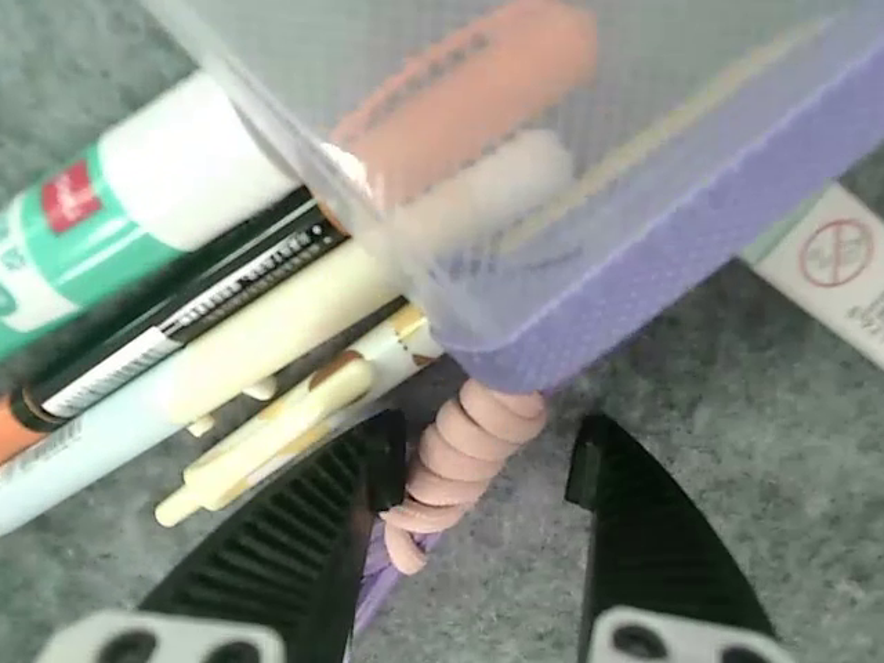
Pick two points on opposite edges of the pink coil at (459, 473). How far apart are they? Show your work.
Real size: about 1.5 cm
Edge pixels: (421, 441), (482, 493)
Size in pixels = sqrt((482 - 421)^2 + (493 - 441)^2) = 80 px
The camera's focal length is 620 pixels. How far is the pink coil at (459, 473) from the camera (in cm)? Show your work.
Distance = focal length * real size / size in pixels = 620 * 1.5 / 80 = 11.6 cm
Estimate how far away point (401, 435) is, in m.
0.116
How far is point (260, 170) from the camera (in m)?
0.090
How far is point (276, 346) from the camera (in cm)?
10.2
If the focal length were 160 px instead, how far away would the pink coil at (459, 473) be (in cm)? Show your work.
Distance = focal length * real size / size in pixels = 160 * 1.5 / 80 = 3.0 cm
